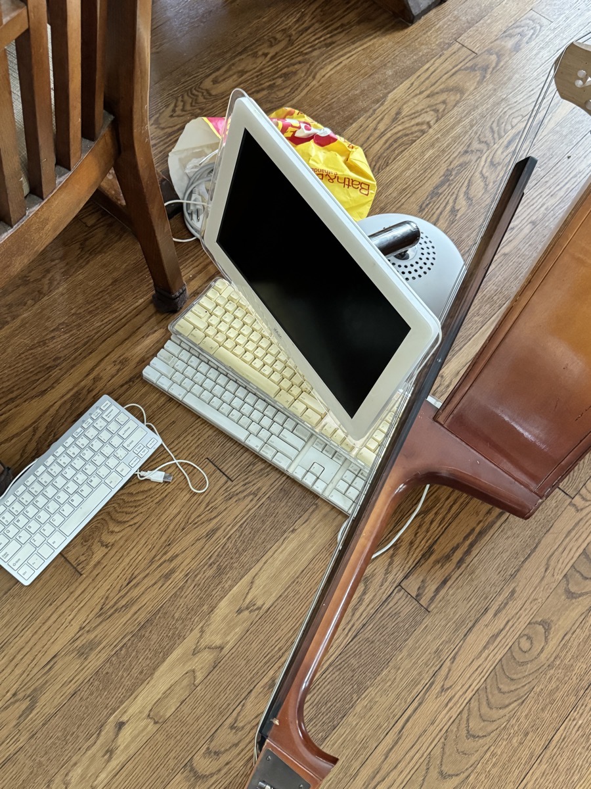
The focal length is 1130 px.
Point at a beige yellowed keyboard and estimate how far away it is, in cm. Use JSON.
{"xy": [264, 363], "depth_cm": 157.7}
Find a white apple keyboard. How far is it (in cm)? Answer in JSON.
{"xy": [261, 395], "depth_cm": 158.9}
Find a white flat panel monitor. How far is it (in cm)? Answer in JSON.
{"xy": [312, 273], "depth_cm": 136.7}
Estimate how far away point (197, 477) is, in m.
1.605
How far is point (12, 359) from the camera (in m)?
1.679
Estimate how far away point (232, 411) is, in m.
1.607
